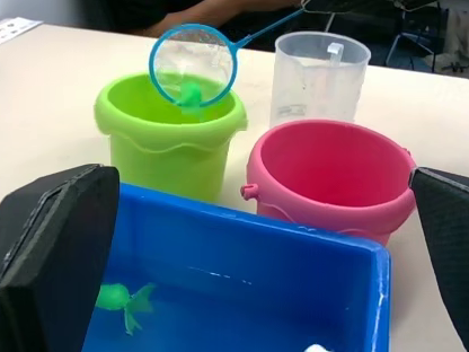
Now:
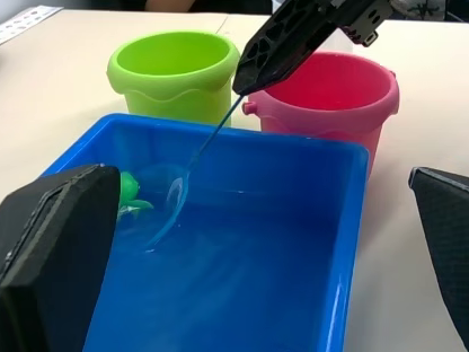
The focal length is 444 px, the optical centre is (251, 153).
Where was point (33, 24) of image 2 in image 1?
[8, 38]
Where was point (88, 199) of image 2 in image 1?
on the gripper
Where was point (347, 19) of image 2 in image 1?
moved
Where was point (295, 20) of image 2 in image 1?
moved
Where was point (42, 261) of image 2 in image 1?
on the gripper
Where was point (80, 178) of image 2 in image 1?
on the gripper
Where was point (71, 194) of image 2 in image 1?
on the gripper
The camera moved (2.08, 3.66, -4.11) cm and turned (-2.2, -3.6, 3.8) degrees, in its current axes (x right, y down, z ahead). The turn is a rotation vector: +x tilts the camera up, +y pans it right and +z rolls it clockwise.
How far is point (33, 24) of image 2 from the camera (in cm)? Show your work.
In image 1: (8, 38)
Lens distortion: small
Corrected for the turn = (8, 38) rotated by (2.2, 3.6, -3.8) degrees = (34, 39)
Parallax in y = 39 - 24 = 15 px
Pixels from centre = 39 - 153 = -114 px
Depth = (focal length * move down - pixels from centre * move ahead) / parallax = (444 * 3.66 - (-114) * (-4.11)) / 15 = (1625.04 - 468.54) / 15 = 1156.5 / 15 = 77.1 cm
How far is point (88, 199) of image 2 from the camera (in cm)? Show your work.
In image 1: it moves with the camera, so can't triangulate
Estimated depth ~ 7.8 cm
